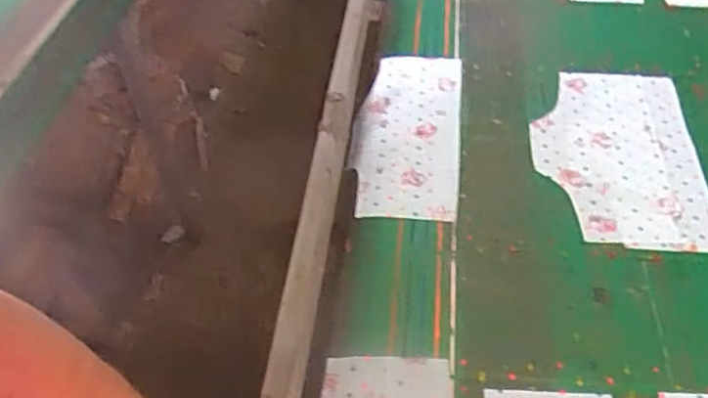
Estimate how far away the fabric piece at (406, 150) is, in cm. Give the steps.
Edges: (409, 56), (403, 219)
Real size ~ 22.1 cm
Size in the image = sqrt((409 - 403)**2 + (219 - 56)**2) = 163 px
Focal length ~ 620 px
Depth = focal length * real size / size in the image = 620 * 22.1 / 163 = 84.1 cm
